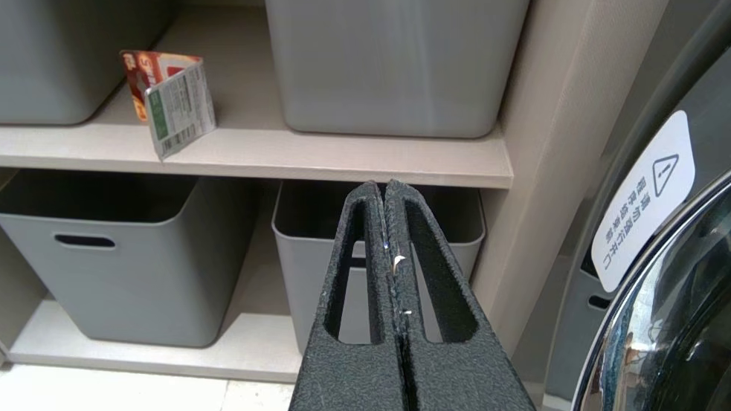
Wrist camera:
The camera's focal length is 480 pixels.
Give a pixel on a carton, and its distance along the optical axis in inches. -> (x=170, y=102), 18.5 inches
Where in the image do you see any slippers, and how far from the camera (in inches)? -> I don't see the slippers anywhere in the frame.
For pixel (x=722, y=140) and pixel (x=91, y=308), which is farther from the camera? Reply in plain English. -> Pixel (x=91, y=308), I'd say.
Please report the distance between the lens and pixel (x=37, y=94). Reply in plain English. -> Roughly 19.5 inches.
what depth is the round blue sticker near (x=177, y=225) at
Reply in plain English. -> I don't see a round blue sticker.
